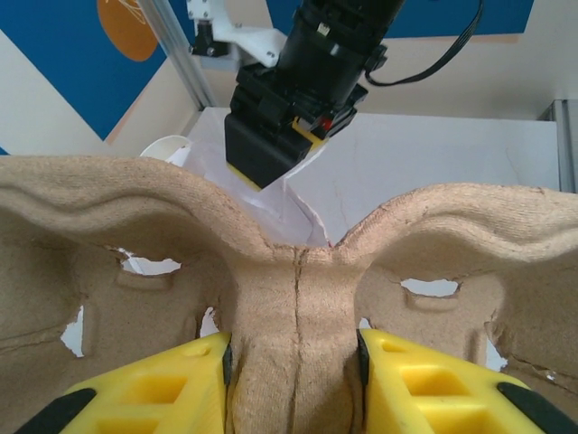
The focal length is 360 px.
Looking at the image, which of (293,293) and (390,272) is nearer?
(293,293)

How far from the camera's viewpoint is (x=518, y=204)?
8.2 centimetres

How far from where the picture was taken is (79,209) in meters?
0.081

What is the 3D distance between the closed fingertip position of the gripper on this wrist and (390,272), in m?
0.038

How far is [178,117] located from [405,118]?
1.654 feet

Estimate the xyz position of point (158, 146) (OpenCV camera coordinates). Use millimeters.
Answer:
(-183, -98, 493)

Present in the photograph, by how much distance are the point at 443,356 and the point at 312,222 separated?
0.720 feet

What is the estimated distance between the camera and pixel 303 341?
0.251 ft

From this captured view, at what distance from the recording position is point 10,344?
10.1 centimetres

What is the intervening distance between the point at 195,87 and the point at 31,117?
0.386 m

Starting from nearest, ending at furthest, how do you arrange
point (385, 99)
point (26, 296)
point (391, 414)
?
point (391, 414) < point (26, 296) < point (385, 99)

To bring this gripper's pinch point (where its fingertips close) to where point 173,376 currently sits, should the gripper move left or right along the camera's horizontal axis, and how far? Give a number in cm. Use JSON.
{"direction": "left", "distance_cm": 2.5}

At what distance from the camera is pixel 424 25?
0.578 metres

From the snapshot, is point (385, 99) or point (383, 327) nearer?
point (383, 327)

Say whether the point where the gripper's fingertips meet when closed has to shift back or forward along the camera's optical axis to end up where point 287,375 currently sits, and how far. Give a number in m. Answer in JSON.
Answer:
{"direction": "back", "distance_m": 0.019}

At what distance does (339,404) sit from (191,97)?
2.897 ft

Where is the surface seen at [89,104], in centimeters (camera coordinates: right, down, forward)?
(-34.7, -19.4, 61.1)

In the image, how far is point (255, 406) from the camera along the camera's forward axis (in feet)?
0.245

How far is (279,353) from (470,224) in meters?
0.053

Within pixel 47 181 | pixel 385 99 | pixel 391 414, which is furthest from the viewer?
pixel 385 99

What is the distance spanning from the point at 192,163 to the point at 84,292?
277 millimetres

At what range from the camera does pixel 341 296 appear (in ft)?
0.266

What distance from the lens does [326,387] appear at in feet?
0.247

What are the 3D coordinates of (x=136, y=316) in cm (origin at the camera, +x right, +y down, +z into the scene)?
(-4.8, 3.1, 11.0)

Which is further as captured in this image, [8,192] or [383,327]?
[383,327]

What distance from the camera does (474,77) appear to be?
0.624 metres

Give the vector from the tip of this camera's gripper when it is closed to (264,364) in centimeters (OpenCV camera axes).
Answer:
(-0.7, -0.3, -1.8)
